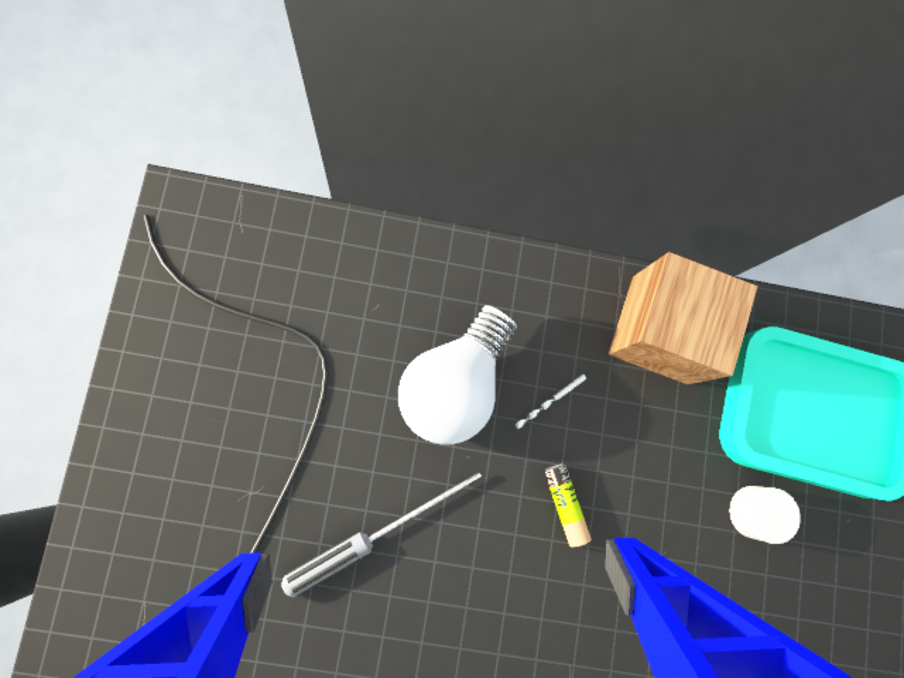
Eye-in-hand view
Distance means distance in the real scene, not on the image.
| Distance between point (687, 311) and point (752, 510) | 0.134m |
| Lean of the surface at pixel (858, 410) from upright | 90° |
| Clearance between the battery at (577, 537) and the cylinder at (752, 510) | 0.098m |
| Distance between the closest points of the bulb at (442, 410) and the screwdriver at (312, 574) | 0.027m |
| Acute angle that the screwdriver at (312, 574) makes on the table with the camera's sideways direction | 29° |
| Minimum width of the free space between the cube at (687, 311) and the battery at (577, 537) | 0.080m |
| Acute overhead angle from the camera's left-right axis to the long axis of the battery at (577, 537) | 72° |
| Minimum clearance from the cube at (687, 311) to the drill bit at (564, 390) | 0.023m |
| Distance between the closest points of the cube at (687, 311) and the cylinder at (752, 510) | 0.077m |
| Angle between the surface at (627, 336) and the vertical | 0° |
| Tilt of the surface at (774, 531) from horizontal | 0° |
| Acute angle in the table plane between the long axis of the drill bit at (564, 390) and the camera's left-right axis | 36° |
